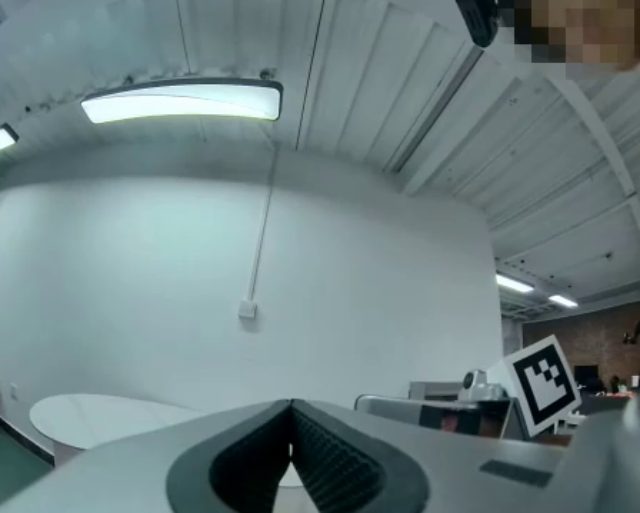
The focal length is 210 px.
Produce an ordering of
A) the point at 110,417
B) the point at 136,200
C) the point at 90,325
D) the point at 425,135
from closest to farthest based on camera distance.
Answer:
the point at 110,417, the point at 90,325, the point at 136,200, the point at 425,135

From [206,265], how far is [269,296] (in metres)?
0.40

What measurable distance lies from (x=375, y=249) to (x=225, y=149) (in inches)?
50.44

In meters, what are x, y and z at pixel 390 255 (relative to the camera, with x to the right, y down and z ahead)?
(0.462, -0.016, 1.409)

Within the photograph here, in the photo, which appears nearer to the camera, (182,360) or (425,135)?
(182,360)

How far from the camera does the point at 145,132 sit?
1302 mm

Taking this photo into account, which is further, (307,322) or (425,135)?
(425,135)

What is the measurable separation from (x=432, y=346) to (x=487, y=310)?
0.68 m

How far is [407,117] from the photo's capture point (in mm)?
1298

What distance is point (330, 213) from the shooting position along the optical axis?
1419mm

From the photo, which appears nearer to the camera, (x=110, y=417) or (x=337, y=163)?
(x=110, y=417)

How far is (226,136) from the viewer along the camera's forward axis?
4.805ft

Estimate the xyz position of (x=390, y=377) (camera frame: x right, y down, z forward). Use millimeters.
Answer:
(425, 680, 1098)

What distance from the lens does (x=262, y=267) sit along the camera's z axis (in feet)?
3.84

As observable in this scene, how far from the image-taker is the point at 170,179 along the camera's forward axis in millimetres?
1268

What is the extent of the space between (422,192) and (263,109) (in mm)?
1357

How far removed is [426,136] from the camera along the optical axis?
4.590 ft

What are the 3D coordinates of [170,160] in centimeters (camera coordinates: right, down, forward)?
(-105.2, -74.5, 132.9)

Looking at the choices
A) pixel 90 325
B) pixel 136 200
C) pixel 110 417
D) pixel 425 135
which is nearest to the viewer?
pixel 110 417

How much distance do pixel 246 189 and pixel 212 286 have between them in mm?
675

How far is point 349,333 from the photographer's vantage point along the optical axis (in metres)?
1.14

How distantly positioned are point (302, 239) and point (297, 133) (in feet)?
2.62

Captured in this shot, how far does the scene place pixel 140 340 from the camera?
2.795 ft
